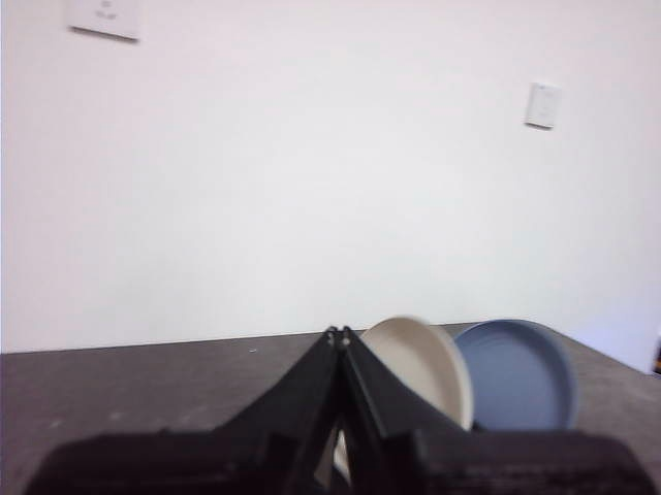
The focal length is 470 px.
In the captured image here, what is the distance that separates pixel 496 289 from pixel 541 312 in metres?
0.183

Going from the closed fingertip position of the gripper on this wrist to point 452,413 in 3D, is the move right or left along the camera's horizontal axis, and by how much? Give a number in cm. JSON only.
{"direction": "right", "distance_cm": 10.7}

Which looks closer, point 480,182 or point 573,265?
point 480,182

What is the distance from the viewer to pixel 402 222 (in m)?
0.953

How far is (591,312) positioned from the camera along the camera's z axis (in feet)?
4.234

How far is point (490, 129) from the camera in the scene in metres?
0.973

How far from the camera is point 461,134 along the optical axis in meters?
0.950

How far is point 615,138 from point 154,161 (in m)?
1.028

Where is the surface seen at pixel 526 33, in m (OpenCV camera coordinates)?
(0.376, -0.430, 0.943)

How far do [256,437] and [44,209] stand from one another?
767 mm

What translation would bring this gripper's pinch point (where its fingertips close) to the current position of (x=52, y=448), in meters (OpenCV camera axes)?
(-0.315, 0.194, 0.385)

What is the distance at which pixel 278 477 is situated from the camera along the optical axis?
0.062 metres

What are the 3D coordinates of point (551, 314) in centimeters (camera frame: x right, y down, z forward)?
(55.2, 17.2, 122.1)

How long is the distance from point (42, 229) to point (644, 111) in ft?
4.229

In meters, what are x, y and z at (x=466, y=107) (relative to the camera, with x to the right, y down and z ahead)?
(0.256, -0.280, 0.938)

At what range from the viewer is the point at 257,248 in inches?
33.04

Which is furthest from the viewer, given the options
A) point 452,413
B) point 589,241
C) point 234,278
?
point 589,241

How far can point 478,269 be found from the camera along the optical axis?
107.4 centimetres

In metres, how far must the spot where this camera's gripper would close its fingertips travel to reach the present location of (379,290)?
0.850

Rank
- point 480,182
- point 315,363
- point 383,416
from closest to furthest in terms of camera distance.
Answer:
1. point 383,416
2. point 315,363
3. point 480,182

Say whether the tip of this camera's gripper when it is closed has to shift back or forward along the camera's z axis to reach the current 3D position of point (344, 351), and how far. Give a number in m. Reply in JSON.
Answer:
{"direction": "back", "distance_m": 0.020}

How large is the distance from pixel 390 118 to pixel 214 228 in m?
0.383

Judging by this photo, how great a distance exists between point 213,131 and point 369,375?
28.67 inches

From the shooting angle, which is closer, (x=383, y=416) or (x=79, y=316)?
(x=383, y=416)

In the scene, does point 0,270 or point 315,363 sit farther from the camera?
point 0,270

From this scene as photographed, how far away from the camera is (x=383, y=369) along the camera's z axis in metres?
0.104

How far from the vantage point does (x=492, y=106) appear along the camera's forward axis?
960mm
